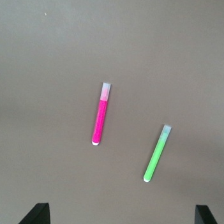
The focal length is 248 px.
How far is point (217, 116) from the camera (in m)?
0.513
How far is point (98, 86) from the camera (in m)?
0.505
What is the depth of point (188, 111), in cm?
51.2
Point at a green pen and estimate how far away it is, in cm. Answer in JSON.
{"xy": [157, 153], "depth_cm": 52.3}
